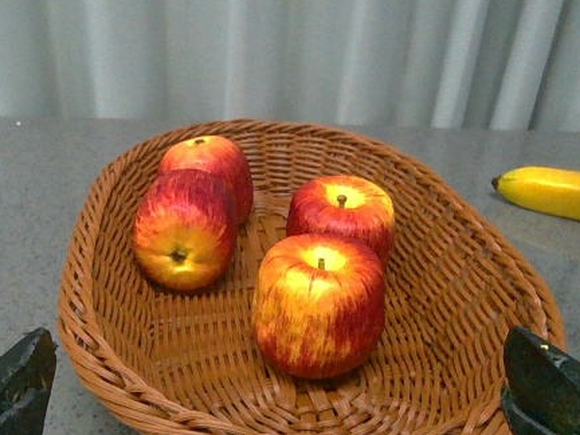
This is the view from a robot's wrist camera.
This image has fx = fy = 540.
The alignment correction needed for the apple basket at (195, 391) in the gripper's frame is 2cm to the left and 14cm down.
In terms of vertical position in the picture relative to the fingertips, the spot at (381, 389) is further down.
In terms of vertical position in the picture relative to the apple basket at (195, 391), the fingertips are further up.
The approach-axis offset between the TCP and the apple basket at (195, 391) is 11cm.
